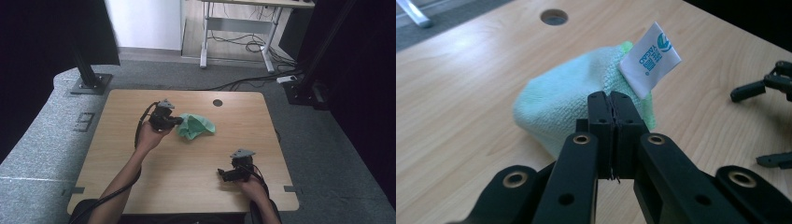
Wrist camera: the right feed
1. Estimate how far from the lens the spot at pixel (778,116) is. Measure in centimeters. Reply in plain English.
The z-distance from the camera to the spot at pixel (778,116) is 30cm.
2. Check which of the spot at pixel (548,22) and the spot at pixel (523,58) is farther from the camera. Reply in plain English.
Of the spot at pixel (548,22) and the spot at pixel (523,58), the more remote from the camera is the spot at pixel (548,22).
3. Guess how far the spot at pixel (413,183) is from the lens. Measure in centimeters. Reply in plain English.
In camera coordinates, the spot at pixel (413,183) has a depth of 20cm.
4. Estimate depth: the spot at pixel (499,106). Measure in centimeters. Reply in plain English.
The distance between the camera and the spot at pixel (499,106) comes out to 25cm.
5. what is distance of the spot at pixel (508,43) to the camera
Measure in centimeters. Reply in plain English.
The range from the camera to the spot at pixel (508,43) is 31cm.
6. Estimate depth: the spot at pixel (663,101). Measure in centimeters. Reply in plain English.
The camera depth at the spot at pixel (663,101) is 29cm.
